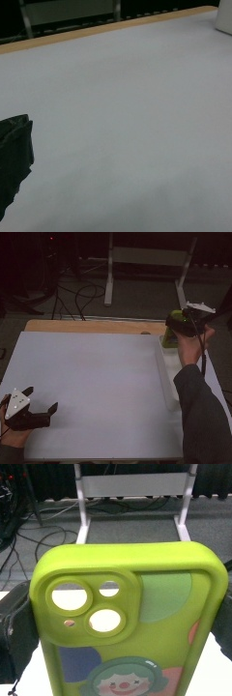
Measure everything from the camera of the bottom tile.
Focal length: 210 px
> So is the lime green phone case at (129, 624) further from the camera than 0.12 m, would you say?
No
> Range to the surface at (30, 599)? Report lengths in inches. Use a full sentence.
The distance between the lens and the surface at (30, 599) is 2.9 in.
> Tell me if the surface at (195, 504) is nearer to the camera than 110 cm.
No
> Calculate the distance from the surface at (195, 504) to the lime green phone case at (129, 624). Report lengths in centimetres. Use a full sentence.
A straight line from the surface at (195, 504) to the lime green phone case at (129, 624) would be 211.8 cm long.
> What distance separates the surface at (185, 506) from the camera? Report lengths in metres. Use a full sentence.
The surface at (185, 506) lies at roughly 1.517 m from the camera.
